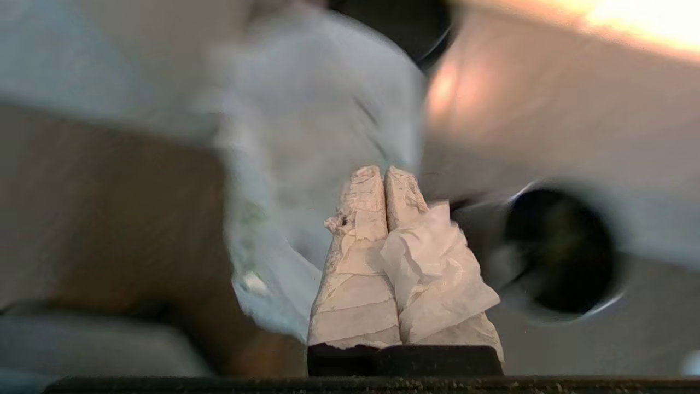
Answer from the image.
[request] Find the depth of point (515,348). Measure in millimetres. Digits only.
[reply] 811
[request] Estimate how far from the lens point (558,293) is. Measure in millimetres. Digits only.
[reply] 603
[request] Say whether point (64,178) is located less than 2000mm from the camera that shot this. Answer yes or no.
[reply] yes
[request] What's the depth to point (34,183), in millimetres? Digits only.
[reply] 782
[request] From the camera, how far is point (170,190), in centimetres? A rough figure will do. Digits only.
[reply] 80
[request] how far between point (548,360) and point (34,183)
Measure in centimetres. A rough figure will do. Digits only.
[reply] 123
